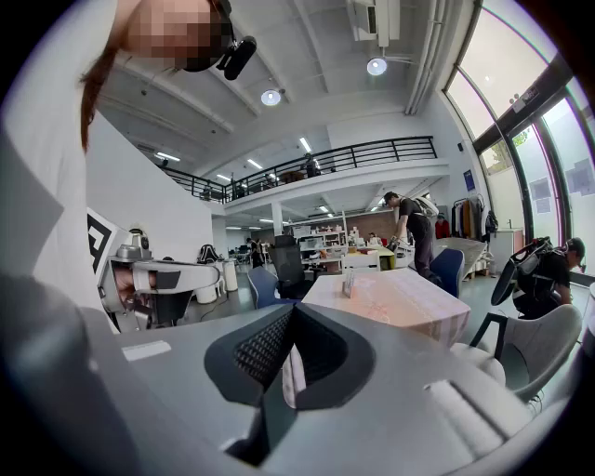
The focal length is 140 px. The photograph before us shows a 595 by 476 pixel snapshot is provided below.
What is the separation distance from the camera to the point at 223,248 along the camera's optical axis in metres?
6.32

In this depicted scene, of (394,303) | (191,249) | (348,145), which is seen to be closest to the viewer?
(394,303)

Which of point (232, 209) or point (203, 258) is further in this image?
point (232, 209)

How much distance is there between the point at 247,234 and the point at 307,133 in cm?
598.8

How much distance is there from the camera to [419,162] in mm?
2806

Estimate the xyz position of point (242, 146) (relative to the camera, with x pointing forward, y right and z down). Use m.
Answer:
(5.002, -2.223, -3.665)

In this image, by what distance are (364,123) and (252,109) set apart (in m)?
4.01

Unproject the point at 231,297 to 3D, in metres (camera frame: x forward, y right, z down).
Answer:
(2.694, -1.389, 1.325)

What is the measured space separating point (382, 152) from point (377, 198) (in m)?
2.14

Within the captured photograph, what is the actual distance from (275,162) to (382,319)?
786.2cm

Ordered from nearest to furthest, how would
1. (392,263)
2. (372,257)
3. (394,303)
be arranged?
(394,303)
(372,257)
(392,263)

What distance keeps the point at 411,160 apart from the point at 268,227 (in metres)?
6.61

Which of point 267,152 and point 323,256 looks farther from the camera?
point 267,152

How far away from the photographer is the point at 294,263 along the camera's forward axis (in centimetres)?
197.9

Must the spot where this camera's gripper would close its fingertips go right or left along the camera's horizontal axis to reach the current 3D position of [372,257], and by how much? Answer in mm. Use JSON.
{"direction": "right", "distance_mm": 713}

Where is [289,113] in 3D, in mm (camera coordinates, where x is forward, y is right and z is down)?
(4159, -247, -4417)

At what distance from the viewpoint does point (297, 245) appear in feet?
6.85

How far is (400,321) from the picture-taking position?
14.60 inches

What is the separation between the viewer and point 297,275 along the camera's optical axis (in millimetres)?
1958

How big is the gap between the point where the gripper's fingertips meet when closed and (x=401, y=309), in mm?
585

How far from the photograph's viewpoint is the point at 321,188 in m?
3.87

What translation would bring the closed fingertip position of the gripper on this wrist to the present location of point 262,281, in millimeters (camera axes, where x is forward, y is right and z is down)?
(1280, -340, 415)

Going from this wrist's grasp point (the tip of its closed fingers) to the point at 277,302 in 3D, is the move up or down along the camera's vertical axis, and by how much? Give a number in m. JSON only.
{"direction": "down", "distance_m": 0.663}

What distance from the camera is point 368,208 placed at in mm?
6580

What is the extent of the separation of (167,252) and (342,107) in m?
6.29

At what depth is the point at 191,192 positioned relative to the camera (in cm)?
413.6

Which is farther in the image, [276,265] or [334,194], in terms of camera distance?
[334,194]
